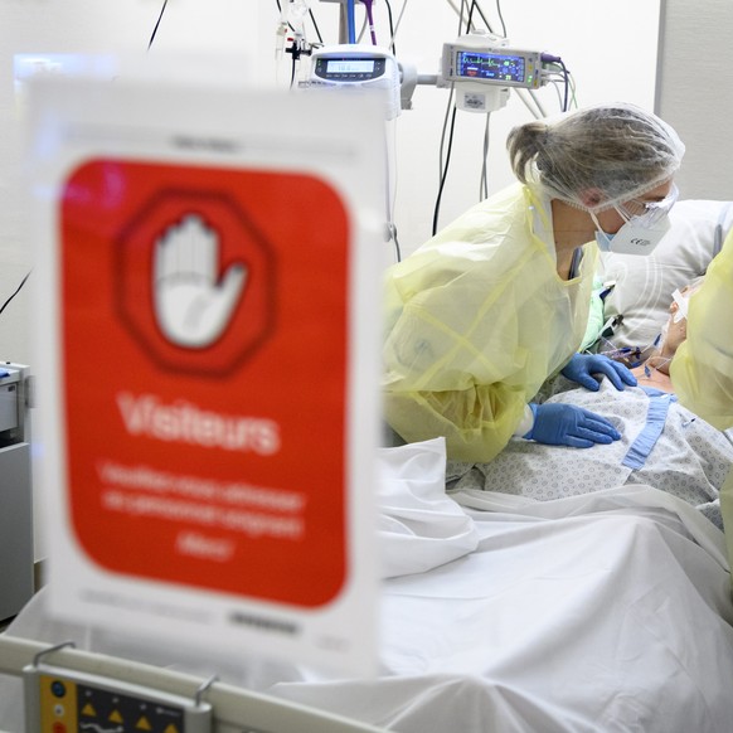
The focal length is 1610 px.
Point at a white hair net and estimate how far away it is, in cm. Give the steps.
Pixel: (596, 155)
Opposite edges: (511, 159), (683, 151)
Size in the image = sqrt((683 - 511)^2 + (159 - 151)^2) = 172 px
Physical size: about 23.4 cm
Distance = focal length * physical size / size in the image = 1610 * 23.4 / 172 = 219.0 cm
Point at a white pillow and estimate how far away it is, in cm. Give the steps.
Pixel: (663, 271)
Opposite edges: (592, 349), (724, 202)
Size in the image = sqrt((724 - 592)^2 + (349 - 202)^2) = 198 px
Physical size: about 35.2 cm
Distance = focal length * physical size / size in the image = 1610 * 35.2 / 198 = 286.2 cm
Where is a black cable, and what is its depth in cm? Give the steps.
Pixel: (445, 168)
Opposite edges: (433, 236), (452, 91)
Size in the image = sqrt((452 - 433)^2 + (236 - 91)^2) = 146 px
Physical size: about 29.4 cm
Distance = focal length * physical size / size in the image = 1610 * 29.4 / 146 = 324.2 cm
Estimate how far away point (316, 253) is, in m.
1.183
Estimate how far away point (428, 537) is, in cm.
191.7
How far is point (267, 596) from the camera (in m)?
1.202
